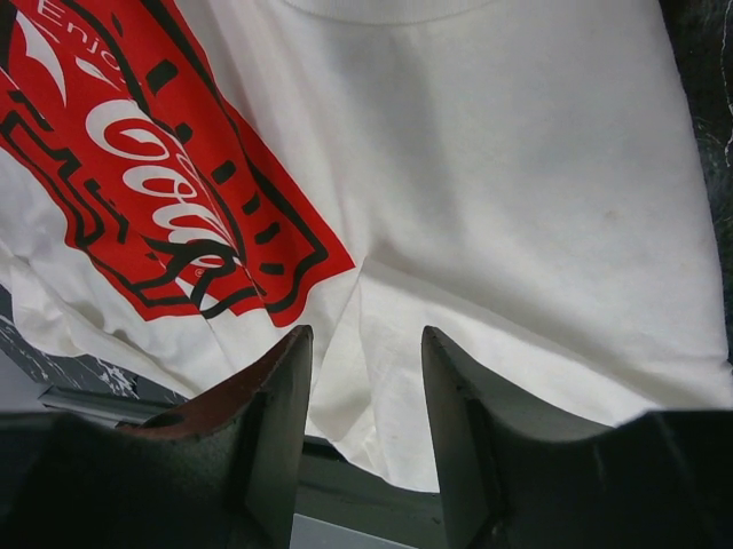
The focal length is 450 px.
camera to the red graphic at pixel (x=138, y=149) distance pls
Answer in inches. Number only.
9.4
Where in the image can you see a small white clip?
Not in frame.
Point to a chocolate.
Not in the image.
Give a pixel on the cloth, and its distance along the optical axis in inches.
(x=515, y=173), 6.6in
